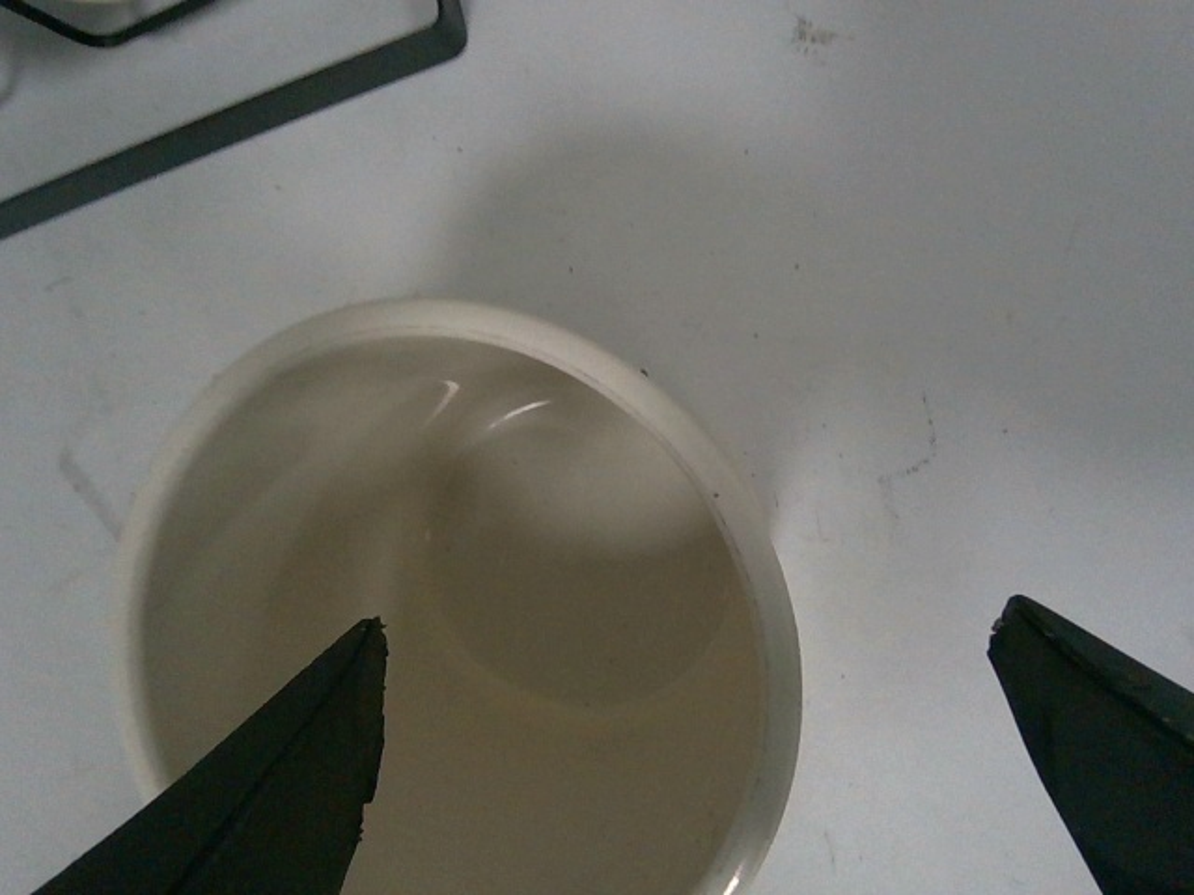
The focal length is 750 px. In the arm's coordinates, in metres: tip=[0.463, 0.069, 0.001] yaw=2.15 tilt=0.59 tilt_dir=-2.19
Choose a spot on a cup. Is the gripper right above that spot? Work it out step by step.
Cup: pixel (450, 470)
Going straight down, the gripper lands at: (703, 562)
Gap right in the image ≈ -0.060 m
Gap up in the image ≈ 0.020 m
Image right, in the arm's axes = (cos(yaw), sin(yaw)) = (cos(2.15), sin(2.15)) = (-0.547, 0.837)
Image up, in the arm's axes = (-sin(yaw), cos(yaw)) = (-0.837, -0.547)
Move = gap right × image right + gap up × image up = -0.060 × (-0.547, 0.837) + 0.020 × (-0.837, -0.547) = (0.016, -0.061) m
Target = tip + move = (0.463, 0.069) + (0.016, -0.061) = (0.479, 0.008) m
Distance to move = √(0.016² + (-0.061)²) = 0.063 m
Lined up (within 0.02 m)? 0.063 ≥ 0.02, so no
